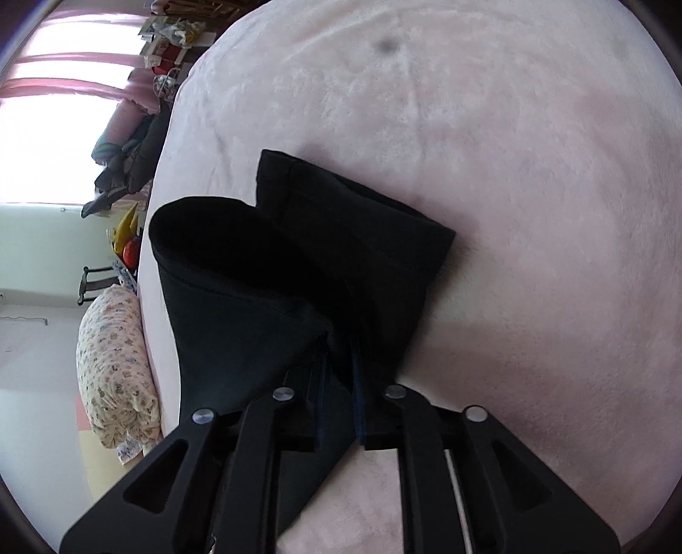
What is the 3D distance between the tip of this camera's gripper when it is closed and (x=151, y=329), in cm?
78.3

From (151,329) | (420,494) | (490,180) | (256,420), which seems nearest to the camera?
(420,494)

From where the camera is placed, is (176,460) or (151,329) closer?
(176,460)

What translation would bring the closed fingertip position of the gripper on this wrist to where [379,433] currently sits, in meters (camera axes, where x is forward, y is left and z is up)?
(-0.064, -0.010, -0.008)

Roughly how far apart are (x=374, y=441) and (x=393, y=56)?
0.182 metres

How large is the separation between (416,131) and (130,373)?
1.010 meters

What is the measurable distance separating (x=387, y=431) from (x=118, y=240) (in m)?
2.072

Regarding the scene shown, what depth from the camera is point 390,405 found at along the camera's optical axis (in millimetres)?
74

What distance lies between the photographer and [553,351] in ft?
0.232

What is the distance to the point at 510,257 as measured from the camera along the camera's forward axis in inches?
3.25

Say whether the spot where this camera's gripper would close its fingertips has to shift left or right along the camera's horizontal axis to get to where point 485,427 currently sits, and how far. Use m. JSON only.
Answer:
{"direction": "right", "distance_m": 0.041}

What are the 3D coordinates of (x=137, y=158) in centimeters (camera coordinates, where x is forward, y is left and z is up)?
(102.6, 113.1, 67.0)

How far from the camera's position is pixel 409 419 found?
0.215ft

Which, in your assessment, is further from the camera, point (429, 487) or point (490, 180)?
point (490, 180)

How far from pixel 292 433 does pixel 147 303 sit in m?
0.905

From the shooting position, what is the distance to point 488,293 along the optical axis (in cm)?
9.0

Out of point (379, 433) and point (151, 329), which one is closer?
point (379, 433)

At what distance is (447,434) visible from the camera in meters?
0.062

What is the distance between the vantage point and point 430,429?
6.2 cm

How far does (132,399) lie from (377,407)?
0.977 m

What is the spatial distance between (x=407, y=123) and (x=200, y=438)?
14.9cm

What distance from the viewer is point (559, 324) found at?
70 mm

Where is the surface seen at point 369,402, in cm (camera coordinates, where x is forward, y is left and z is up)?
(7.7, -1.0, -4.0)

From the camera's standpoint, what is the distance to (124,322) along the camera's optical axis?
2.670ft

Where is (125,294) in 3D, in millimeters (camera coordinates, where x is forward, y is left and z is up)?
(949, 1025, -79)

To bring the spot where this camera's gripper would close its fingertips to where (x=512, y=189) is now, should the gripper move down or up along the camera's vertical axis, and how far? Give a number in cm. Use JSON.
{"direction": "up", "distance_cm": 7.1}

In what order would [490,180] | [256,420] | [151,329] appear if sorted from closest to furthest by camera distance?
[256,420] < [490,180] < [151,329]
